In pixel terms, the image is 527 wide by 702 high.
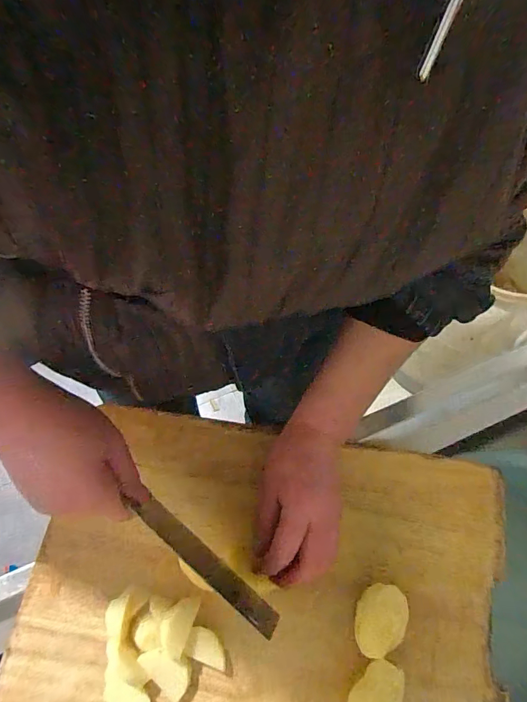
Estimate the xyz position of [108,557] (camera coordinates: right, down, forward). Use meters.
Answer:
(-0.146, 0.200, 0.394)

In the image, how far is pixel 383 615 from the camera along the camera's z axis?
339mm

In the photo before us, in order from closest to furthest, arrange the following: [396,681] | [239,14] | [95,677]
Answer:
1. [239,14]
2. [396,681]
3. [95,677]

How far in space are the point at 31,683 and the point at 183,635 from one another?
0.143 m

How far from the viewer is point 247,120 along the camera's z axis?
24.6 centimetres

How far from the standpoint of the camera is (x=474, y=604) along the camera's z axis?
0.363 m

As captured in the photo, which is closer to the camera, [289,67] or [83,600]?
[289,67]

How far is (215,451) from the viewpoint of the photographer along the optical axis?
0.438 metres

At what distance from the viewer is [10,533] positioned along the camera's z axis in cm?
129.1

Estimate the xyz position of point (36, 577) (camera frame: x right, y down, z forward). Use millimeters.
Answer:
(-212, 215, 392)

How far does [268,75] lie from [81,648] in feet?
1.528

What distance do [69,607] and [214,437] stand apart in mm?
202

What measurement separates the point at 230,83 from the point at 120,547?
387mm

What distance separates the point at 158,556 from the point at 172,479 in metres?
0.072

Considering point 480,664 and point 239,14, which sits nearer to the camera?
point 239,14

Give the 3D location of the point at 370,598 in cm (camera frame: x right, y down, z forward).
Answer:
(9.6, 22.3, 34.9)

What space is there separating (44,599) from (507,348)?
93.9cm

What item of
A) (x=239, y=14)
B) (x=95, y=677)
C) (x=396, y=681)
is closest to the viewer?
(x=239, y=14)

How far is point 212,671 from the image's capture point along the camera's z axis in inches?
13.88

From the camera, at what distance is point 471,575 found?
0.372 metres

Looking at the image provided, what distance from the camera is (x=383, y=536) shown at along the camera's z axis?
38.9 cm

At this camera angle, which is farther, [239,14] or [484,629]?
[484,629]

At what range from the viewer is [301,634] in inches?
14.23
